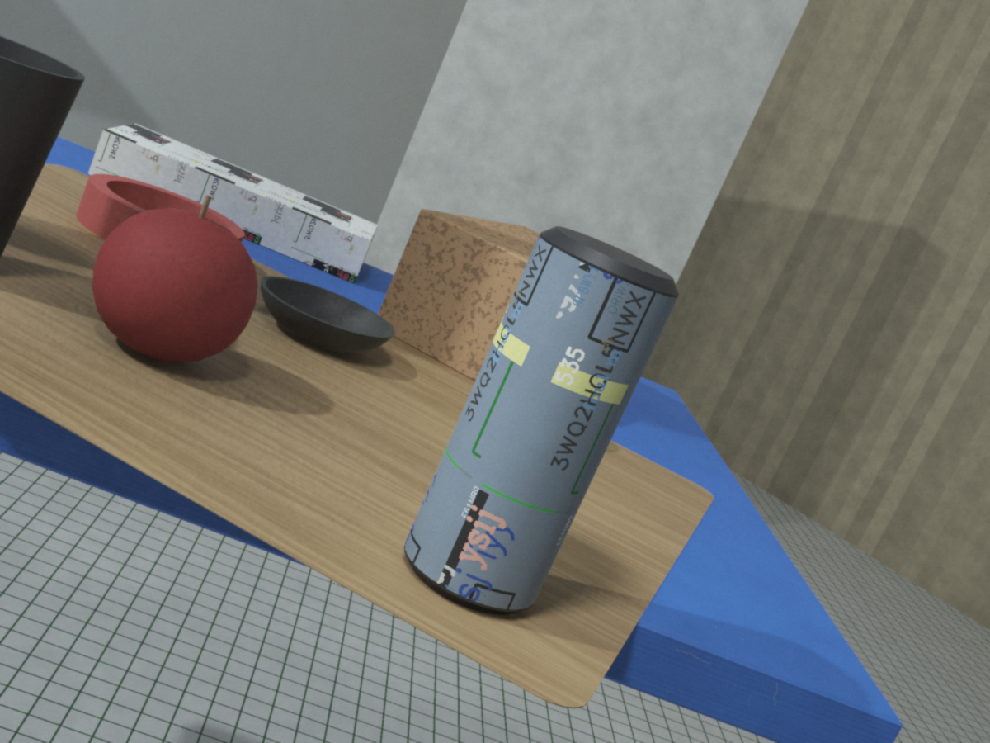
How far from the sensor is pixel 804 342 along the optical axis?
4147 mm

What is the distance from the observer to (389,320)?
76.3 cm

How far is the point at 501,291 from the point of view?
731mm

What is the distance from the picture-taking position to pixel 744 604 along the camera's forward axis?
557mm

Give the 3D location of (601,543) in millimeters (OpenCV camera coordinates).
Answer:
(49, 79, 553)

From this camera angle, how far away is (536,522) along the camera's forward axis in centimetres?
41.7

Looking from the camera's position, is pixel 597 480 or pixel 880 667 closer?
pixel 597 480

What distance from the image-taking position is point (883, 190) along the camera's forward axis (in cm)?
401.8

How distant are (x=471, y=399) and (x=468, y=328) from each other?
12.54 inches

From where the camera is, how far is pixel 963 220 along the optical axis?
3.842 m

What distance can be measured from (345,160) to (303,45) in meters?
0.445

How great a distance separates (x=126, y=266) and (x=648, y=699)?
188.1 centimetres

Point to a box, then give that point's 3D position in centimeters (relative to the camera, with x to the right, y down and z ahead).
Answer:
(241, 199), at (-17.9, -12.2, 84.8)

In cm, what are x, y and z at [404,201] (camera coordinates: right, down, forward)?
(-18.9, -35.5, 250.9)

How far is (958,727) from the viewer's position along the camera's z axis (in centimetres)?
275.4

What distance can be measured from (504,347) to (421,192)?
2130mm

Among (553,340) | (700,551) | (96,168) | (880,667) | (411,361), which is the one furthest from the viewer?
(880,667)

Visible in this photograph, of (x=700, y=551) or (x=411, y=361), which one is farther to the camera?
(x=411, y=361)
